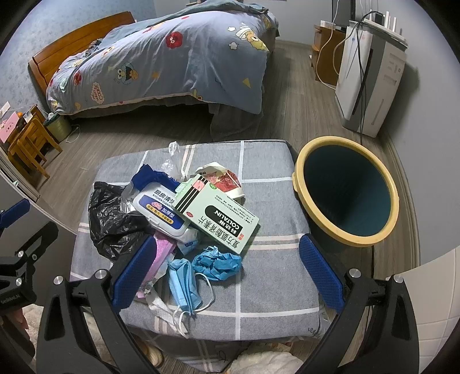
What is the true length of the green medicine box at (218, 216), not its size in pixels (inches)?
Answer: ~5.2 in
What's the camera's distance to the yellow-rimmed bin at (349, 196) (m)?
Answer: ~0.429 m
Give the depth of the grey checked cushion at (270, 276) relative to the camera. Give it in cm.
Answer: ~23.8 cm
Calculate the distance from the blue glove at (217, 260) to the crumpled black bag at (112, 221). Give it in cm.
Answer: ~16.7 cm
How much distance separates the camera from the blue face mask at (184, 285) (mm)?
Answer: ~224 mm
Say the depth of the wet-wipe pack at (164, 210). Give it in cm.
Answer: ~24.9 cm
